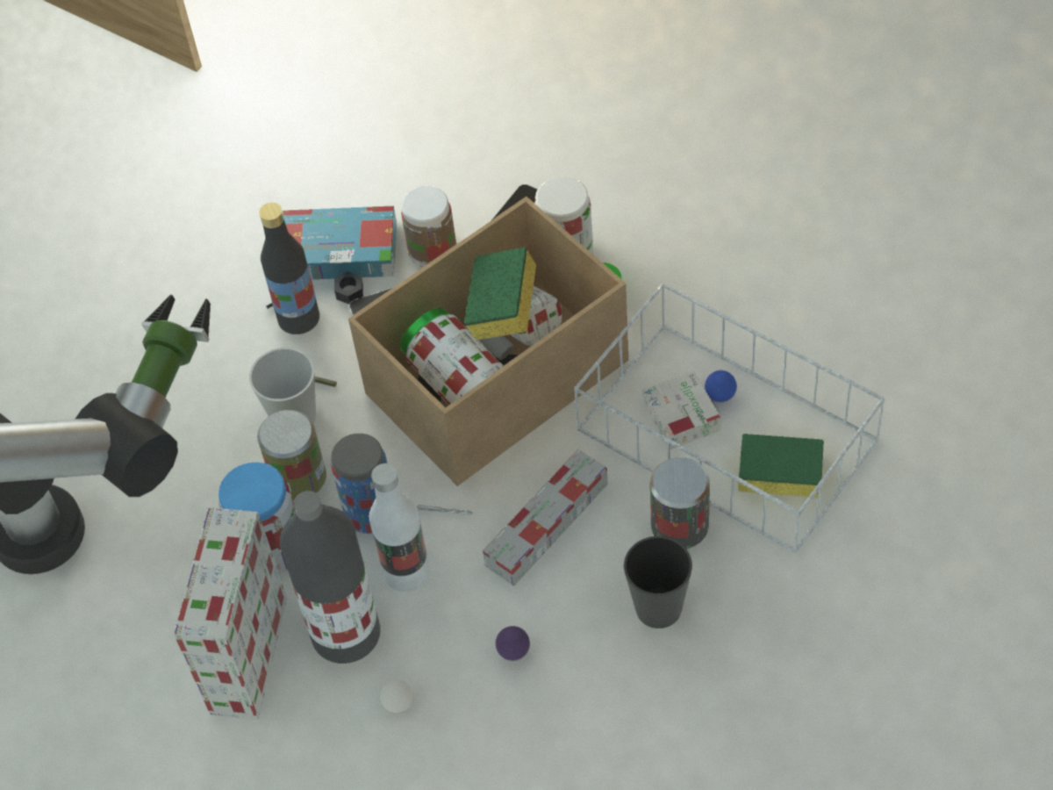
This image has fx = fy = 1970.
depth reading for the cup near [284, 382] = 2.64 meters
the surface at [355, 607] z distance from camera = 2.35 meters
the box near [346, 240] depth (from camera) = 2.78 meters
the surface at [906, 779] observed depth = 2.31 meters
